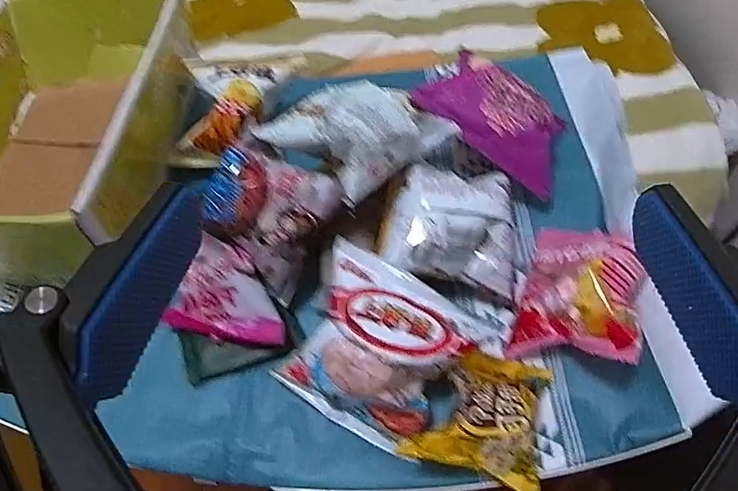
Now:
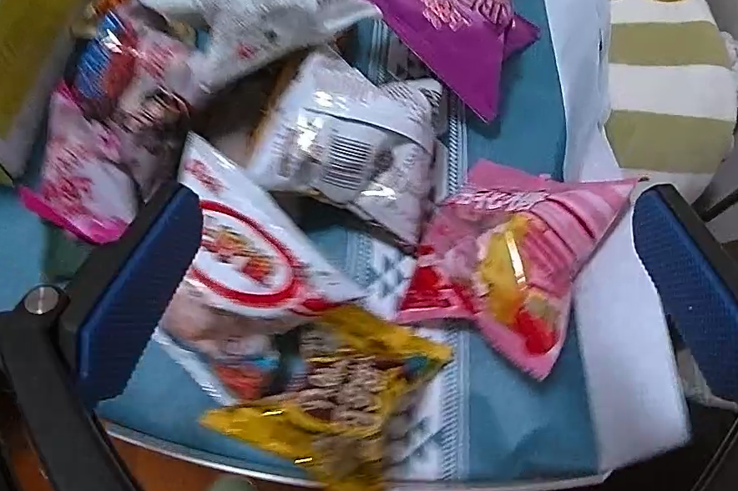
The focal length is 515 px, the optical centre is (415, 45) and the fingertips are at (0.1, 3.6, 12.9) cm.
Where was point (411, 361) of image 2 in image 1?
[529, 381]
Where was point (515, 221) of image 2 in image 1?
[594, 263]
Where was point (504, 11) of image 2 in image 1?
[546, 113]
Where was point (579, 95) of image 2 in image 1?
[608, 169]
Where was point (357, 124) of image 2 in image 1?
[463, 215]
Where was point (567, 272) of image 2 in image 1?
[631, 293]
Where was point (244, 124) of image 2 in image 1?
[362, 226]
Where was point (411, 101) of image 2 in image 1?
[494, 191]
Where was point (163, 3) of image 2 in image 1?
[280, 137]
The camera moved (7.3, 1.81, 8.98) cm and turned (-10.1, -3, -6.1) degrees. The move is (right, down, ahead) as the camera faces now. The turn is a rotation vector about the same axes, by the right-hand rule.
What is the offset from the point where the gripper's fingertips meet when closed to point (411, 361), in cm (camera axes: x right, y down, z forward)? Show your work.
Match in image 1: (529, 381)
Lens distortion: too large to triangulate
Depth by eye ≈ 22.6 cm
Right of the camera ≈ -0.2 cm
Down from the camera ≈ 16.1 cm
Offset = (right, down, depth) − fingertips = (-0.2, 16.1, 22.6) − (0.1, 3.6, 12.9) = (-0.3, 12.5, 9.7) cm
Between the fingers? no
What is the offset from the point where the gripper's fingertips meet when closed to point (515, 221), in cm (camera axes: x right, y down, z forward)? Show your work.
Match in image 1: (594, 263)
Lens distortion: too large to triangulate
Depth by eye ≈ 22.1 cm
Right of the camera ≈ 4.5 cm
Down from the camera ≈ 8.0 cm
Offset = (right, down, depth) − fingertips = (4.5, 8.0, 22.1) − (0.1, 3.6, 12.9) = (4.4, 4.4, 9.2) cm
Between the fingers? no
